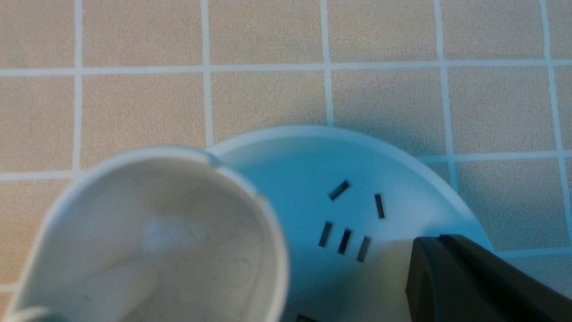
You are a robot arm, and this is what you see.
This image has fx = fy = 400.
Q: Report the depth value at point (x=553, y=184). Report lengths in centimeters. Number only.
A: 15.0
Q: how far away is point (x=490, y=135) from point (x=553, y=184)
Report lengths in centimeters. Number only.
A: 3.0
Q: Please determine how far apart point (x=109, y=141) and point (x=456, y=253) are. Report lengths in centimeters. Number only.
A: 11.2
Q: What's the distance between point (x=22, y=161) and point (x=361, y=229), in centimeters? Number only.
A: 11.0
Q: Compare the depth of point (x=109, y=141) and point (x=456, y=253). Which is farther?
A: point (x=109, y=141)
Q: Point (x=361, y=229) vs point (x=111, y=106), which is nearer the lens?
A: point (x=361, y=229)
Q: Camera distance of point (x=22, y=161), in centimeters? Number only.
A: 13.2
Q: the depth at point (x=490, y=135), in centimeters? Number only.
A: 14.9
